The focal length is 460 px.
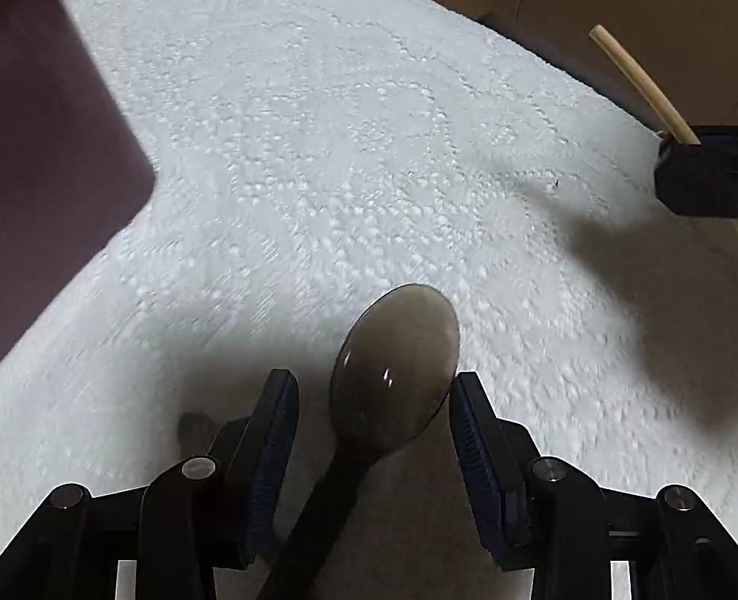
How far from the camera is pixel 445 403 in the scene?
130 mm

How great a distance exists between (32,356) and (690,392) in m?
0.24

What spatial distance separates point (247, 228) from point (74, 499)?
107mm

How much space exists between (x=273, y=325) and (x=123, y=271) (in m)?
0.06

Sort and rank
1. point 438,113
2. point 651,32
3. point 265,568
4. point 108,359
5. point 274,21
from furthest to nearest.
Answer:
point 651,32 > point 274,21 > point 438,113 > point 108,359 > point 265,568

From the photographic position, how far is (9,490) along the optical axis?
0.396 ft

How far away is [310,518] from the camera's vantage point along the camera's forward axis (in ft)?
0.40

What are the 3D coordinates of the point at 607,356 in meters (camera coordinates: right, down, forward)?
(0.077, 0.019, 0.133)

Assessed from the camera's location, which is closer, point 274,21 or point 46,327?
point 46,327

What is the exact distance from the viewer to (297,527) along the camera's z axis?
12.0 cm

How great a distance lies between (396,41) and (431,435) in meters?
0.17

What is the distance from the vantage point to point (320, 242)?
0.15m

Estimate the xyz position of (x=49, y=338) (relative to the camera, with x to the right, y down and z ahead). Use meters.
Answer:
(-0.119, 0.017, 0.140)

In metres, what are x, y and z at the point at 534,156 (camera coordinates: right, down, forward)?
(0.063, -0.053, 0.158)

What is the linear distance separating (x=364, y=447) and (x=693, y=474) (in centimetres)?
11.2

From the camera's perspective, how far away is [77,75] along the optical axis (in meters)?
0.10

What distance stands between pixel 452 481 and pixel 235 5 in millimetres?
240

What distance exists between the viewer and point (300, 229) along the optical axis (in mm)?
151

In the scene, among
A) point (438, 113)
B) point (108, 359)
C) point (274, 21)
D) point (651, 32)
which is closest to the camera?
point (108, 359)

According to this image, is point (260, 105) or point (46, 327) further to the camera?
point (260, 105)

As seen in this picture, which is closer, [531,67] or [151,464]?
[151,464]

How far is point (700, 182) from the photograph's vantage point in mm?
85

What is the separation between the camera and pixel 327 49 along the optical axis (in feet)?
0.59
